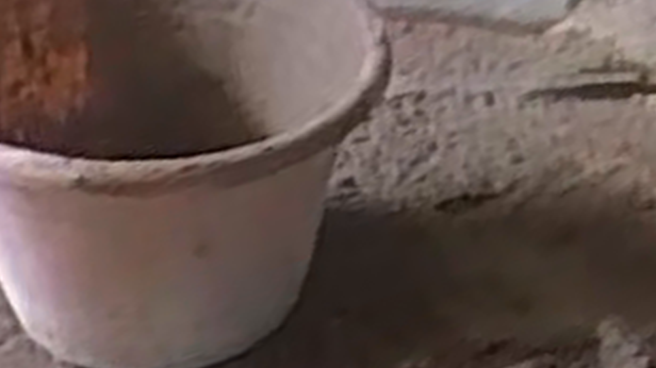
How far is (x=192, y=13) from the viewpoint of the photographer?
3.035 feet

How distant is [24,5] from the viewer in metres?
0.899

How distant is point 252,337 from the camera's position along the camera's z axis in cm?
85.4

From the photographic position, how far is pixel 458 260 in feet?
3.067

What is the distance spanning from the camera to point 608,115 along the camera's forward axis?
108.4cm

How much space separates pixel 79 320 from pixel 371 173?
24.8 centimetres

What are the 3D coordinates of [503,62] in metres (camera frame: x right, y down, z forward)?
(0.121, -0.084, 1.081)

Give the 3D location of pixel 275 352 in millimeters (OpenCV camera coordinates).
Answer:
(-28, 90, 852)

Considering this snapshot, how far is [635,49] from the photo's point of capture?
3.471 feet

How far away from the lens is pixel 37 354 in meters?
0.856

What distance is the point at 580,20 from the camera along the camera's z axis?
1093mm

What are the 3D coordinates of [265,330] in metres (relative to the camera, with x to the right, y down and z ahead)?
(-0.034, 0.079, 0.859)

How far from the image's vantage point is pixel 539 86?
3.548 ft
